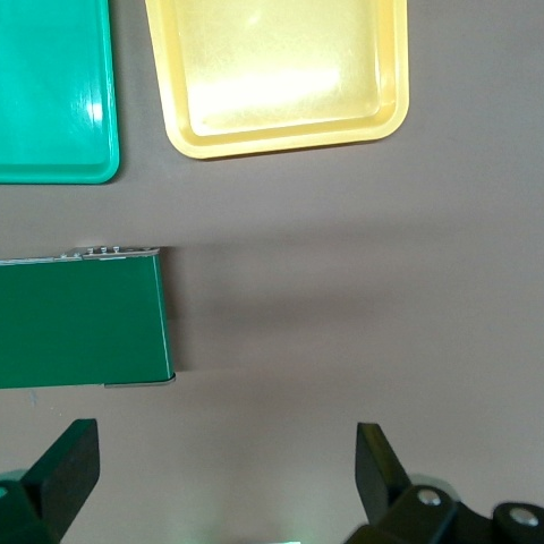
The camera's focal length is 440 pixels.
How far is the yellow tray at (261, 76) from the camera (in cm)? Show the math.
True size ≈ 26.6 cm
Opposite edges: (159, 79), (407, 79)
Size in the image = 407 − 159 = 248 px
Distance from the camera = focal length × true size ÷ size in the image = 440 × 26.6 ÷ 248 = 47.2 cm
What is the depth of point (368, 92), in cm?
49.1
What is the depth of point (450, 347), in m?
0.567
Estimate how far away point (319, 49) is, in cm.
48.0
